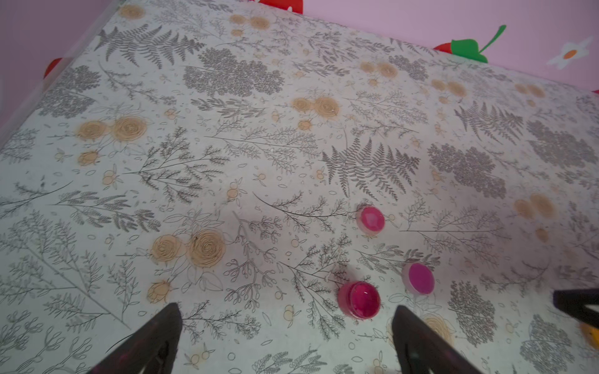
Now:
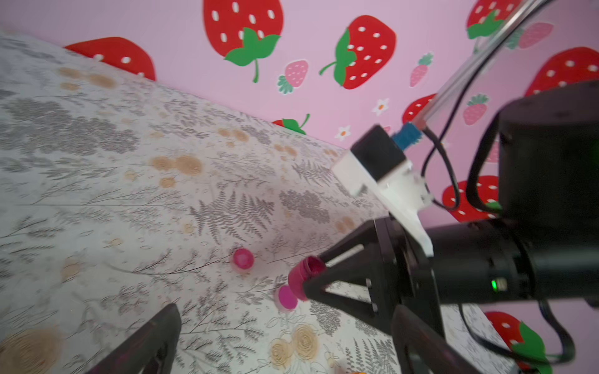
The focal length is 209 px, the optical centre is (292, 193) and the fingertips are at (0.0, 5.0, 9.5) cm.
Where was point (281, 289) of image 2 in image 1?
[413, 266]
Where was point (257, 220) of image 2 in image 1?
[394, 178]
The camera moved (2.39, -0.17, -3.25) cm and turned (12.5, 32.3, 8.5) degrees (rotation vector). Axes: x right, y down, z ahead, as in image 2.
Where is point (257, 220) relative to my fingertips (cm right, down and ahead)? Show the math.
Same point in image 1: (394, 178)
Lens distortion: small
With the camera's turn undone = (394, 178) rotated by (-12.5, -32.3, -8.5) degrees = (269, 219)
Parallax in x = 269 − 257 = 12 px
Pixels from centre = 269 − 292 = -23 px
Depth = (focal length × move right − pixels from centre × move ahead) / parallax = (209 × 2.39 − (-23) × (-3.25)) / 12 = (499.51 − 74.75) / 12 = 424.76 / 12 = 35.4 cm
Right of the camera ≈ -5.9 cm
Down from the camera ≈ 4.3 cm
Offset = (right, down, depth) − fingertips = (-5.9, 4.3, 35.4) − (0.0, 5.0, 9.5) = (-5.9, -0.7, 25.9) cm
Is that point where the fingertips would close? no
